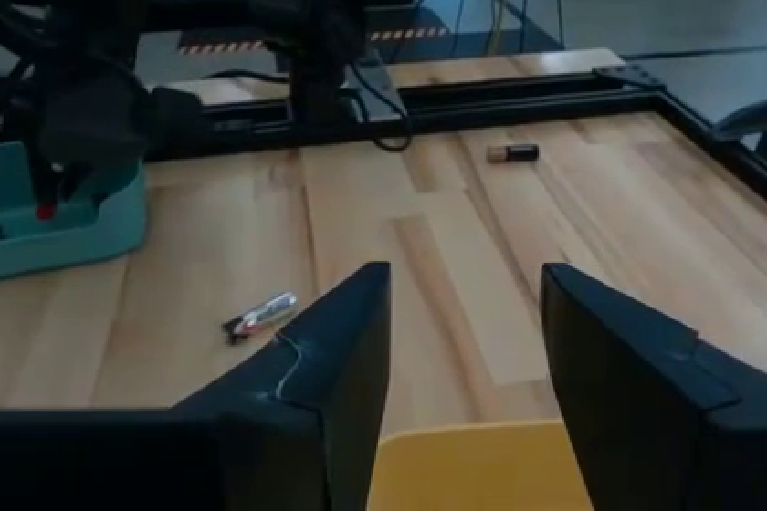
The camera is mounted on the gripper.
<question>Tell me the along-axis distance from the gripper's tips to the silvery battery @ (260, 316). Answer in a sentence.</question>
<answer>I'd say 23.4 centimeters.</answer>
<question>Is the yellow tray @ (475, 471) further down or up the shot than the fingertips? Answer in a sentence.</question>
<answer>The yellow tray @ (475, 471) is further down in the shot.</answer>
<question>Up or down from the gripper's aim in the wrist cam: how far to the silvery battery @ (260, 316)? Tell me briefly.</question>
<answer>Looks like 15.8 centimeters down.</answer>
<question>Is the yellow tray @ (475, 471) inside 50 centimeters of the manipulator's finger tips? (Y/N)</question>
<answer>Y</answer>
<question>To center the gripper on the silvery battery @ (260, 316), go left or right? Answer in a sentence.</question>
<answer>I'm going with left.</answer>
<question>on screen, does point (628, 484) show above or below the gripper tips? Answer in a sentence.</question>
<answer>Point (628, 484) appears below the gripper tips in the 2D image.</answer>
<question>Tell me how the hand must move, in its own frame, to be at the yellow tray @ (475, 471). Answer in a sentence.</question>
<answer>You'd move 2.1 centimeters right, 16.3 centimeters down and 11.3 centimeters forward.</answer>
